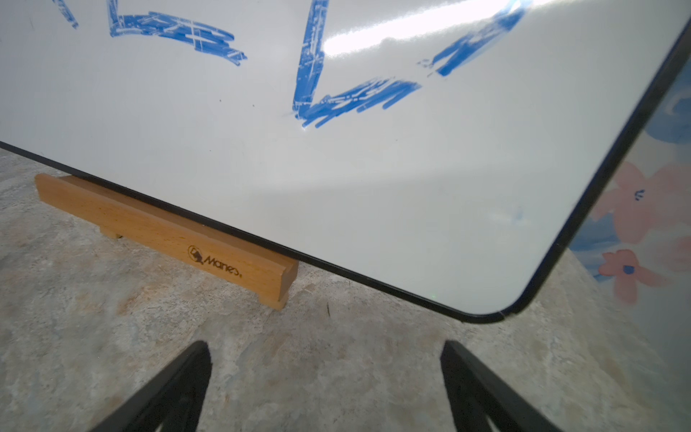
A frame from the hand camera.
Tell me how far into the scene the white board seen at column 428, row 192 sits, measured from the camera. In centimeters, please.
Around 11.7 cm.

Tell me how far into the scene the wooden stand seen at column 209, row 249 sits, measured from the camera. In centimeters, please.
Around 14.1 cm.

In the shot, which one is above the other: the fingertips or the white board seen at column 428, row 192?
The white board seen at column 428, row 192.

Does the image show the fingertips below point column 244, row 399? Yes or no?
No.

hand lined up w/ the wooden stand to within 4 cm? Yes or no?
No.

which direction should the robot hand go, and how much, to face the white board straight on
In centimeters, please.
Right by 4.7 cm / up by 4.5 cm.

